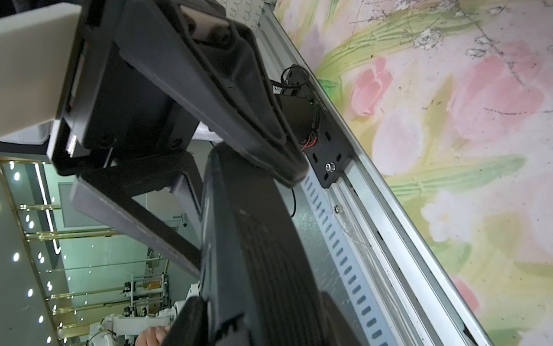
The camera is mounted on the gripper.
Give the depth of the spot at (137,174) relative to the camera. Report lengths in centimetres.
14.5 centimetres
Tell me how far it is between the spot at (137,174) and the spot at (371,41). Report lengths in centimetres.
30.3 centimetres
Guess how far the spot at (514,162) is from the lens. Report lengths in centimetres.
22.3 centimetres
I'm trying to tell which is farther from the camera, the spot at (371,41) or the spot at (297,1).
the spot at (297,1)
Is the spot at (410,189) nearer the camera than the spot at (266,18), or is it the reverse?
the spot at (410,189)
Based on this photo, what's the distance between the spot at (297,1) and the spot at (266,18), in centimetres?
11.8 centimetres
Estimate how far from the lens the spot at (229,28) is. Report lengths in centimetres.
12.5 centimetres
Tell me the distance between the spot at (229,28) and the spot at (410,189). Report lengths in centimetres.
24.5 centimetres
